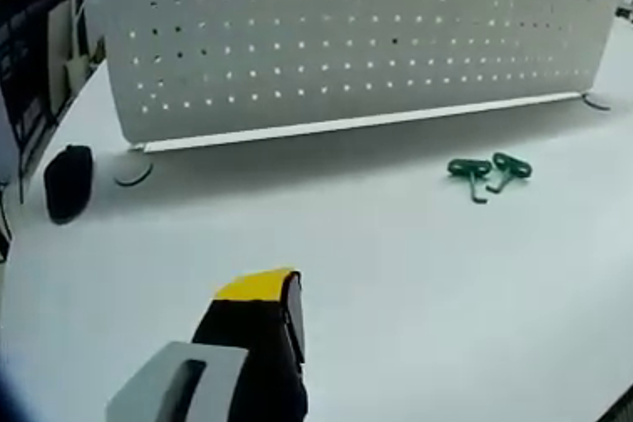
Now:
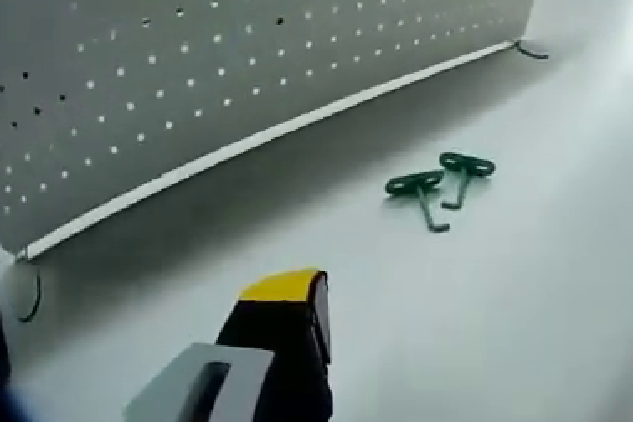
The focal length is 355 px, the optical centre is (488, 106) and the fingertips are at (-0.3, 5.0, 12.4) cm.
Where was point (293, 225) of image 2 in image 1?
[369, 179]
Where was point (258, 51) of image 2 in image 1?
[354, 59]
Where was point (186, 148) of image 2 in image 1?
[287, 114]
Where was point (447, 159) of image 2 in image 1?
[498, 158]
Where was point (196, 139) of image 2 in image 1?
[296, 111]
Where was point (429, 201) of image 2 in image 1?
[477, 183]
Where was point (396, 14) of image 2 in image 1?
[479, 52]
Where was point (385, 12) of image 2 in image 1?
[470, 49]
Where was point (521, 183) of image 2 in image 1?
[555, 189]
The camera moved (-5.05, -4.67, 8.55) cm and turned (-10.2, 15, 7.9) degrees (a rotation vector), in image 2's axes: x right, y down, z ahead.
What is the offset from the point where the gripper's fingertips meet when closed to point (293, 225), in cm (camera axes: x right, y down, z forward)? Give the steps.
Same point in image 1: (369, 179)
Lens distortion: too large to triangulate
Depth by eye ~ 20.4 cm
Right of the camera ~ -13.1 cm
Down from the camera ~ 8.0 cm
Offset = (right, down, depth) - fingertips = (-13.1, 8.0, 20.4) - (-0.3, 5.0, 12.4) = (-12.8, 3.0, 8.0) cm
Would the fingertips close on that exact spot? no
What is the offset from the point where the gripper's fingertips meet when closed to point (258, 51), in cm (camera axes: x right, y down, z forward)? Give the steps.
Same point in image 1: (354, 59)
Lens distortion: too large to triangulate
Depth by eye ~ 22.2 cm
Right of the camera ~ -17.1 cm
Down from the camera ~ -4.1 cm
Offset = (right, down, depth) - fingertips = (-17.1, -4.1, 22.2) - (-0.3, 5.0, 12.4) = (-16.8, -9.1, 9.8) cm
Would the fingertips close on that exact spot? no
